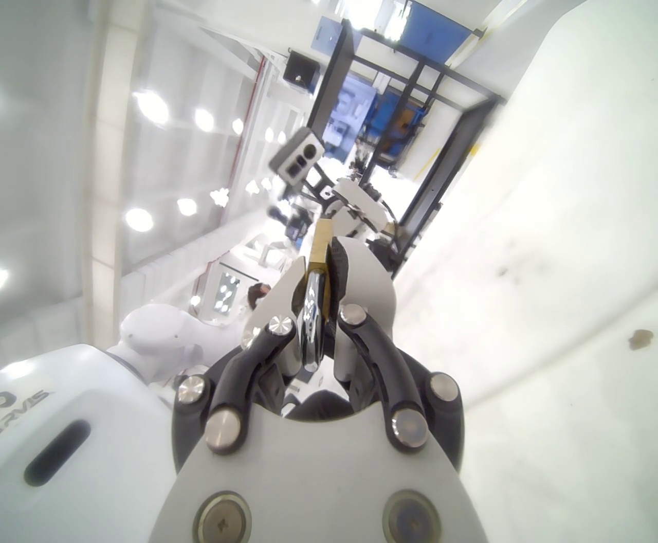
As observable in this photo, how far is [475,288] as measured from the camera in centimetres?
30.0

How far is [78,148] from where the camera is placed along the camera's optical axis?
102.34 inches

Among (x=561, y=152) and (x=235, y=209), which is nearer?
(x=561, y=152)

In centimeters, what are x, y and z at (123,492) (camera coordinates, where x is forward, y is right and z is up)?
(22.8, -20.5, -23.4)

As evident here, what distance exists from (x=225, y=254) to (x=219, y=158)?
210.2 cm

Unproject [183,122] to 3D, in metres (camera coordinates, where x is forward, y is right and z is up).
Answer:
(3.530, -2.060, 2.064)

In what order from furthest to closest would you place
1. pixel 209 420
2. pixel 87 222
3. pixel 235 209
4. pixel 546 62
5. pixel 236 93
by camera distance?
1. pixel 235 209
2. pixel 236 93
3. pixel 87 222
4. pixel 546 62
5. pixel 209 420

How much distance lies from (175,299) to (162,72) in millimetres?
3735

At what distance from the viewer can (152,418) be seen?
297mm

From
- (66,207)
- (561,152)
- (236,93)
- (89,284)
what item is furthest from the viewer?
(236,93)

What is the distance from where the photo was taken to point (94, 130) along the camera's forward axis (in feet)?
8.786

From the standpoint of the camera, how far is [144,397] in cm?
31.3

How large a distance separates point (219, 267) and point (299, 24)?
4607 mm

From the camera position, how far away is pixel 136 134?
3.001 metres

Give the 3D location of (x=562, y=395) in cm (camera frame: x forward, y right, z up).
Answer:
(16.1, 16.8, -9.3)

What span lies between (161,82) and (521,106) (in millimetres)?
4058

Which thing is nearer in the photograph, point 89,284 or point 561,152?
point 561,152

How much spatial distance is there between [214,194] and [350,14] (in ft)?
11.831

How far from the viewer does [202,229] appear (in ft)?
16.403

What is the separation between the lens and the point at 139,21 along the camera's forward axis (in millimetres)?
2184

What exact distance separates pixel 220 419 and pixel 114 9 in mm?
3835

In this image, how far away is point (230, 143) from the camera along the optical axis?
458.1cm

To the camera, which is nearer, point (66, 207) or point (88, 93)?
point (88, 93)
